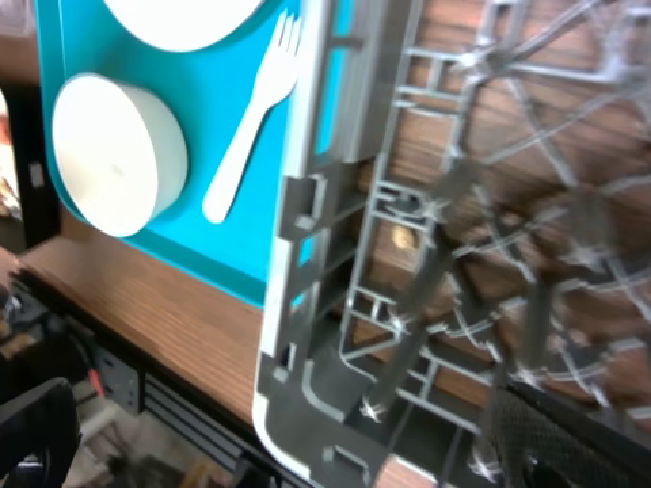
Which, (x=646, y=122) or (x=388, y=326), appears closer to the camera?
(x=646, y=122)

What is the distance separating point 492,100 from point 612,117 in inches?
2.02

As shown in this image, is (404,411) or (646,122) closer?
(646,122)

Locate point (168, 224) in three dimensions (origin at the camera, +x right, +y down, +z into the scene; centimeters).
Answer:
(-13.8, -1.7, 37.5)

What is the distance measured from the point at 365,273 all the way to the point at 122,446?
197.5cm

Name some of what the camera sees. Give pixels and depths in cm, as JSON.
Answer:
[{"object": "grey dish rack", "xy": [316, 271], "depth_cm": 23.4}]

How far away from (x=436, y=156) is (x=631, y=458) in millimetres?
201

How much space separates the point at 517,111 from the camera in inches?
8.88

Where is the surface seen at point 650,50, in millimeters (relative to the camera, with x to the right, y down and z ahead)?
(132, -79, 191)

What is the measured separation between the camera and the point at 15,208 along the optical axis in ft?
1.376

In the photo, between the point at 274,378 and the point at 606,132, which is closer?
the point at 606,132

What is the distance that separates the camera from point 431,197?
0.565 feet

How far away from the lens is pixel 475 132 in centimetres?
23.7

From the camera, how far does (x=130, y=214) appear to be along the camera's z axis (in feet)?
1.088

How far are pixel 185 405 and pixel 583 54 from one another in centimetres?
41.4

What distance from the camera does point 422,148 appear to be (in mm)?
252

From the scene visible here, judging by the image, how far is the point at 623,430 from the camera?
233 mm

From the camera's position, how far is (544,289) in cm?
23.3
